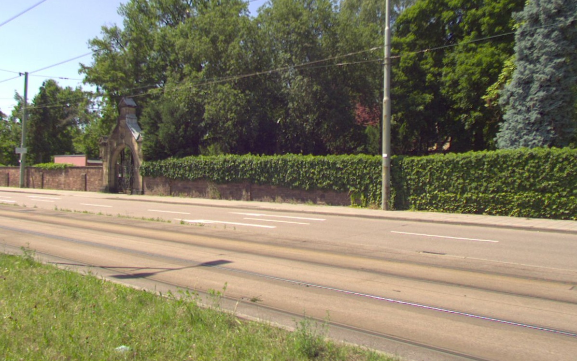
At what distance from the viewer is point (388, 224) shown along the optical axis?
15.9 metres

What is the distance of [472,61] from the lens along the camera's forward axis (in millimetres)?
34416

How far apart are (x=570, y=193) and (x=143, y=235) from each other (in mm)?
14334

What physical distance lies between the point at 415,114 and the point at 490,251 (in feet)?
88.9

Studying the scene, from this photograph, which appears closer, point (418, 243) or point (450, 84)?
point (418, 243)

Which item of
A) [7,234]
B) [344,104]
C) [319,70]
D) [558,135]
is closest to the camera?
[7,234]

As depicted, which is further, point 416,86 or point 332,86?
point 416,86

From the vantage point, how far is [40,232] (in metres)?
12.1

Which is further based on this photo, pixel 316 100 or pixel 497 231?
pixel 316 100

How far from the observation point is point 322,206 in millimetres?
22160

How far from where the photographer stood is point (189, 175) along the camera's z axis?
2893 centimetres

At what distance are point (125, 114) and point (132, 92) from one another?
12.7ft

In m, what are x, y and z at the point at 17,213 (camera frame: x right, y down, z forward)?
(-10.60, 1.26, 18.21)

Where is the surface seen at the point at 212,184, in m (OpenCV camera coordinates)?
(-4.48, 0.21, 27.88)

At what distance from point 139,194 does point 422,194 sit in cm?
1926

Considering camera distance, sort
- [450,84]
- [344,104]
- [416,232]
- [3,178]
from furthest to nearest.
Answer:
[3,178]
[450,84]
[344,104]
[416,232]

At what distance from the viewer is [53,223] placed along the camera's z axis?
1431 cm

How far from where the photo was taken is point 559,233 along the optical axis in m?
13.8

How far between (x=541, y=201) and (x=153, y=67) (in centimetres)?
2789

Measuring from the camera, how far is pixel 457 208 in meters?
19.5

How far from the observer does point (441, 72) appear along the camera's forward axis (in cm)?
3993

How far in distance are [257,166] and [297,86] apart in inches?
310

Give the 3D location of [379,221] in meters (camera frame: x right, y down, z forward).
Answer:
(3.06, 1.34, 16.73)
